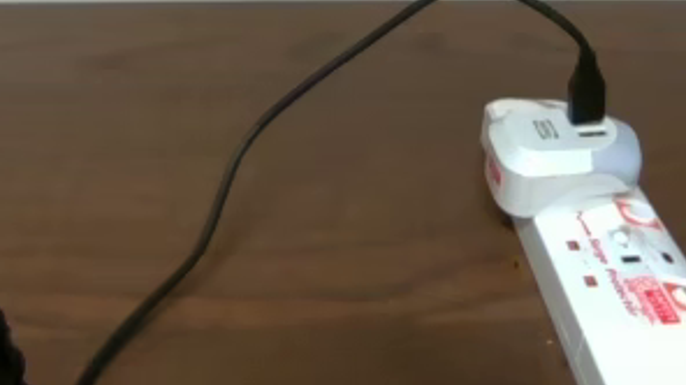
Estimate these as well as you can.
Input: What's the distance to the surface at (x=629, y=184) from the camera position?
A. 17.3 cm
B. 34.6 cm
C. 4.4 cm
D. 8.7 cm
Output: B
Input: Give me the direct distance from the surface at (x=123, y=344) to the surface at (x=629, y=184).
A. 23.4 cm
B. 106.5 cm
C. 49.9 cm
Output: A
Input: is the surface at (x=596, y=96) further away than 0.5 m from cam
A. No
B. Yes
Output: A
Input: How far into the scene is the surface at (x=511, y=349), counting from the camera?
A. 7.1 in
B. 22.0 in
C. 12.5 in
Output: C
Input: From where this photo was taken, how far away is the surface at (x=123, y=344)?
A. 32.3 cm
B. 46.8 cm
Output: A
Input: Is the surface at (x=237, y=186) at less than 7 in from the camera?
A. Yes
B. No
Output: B
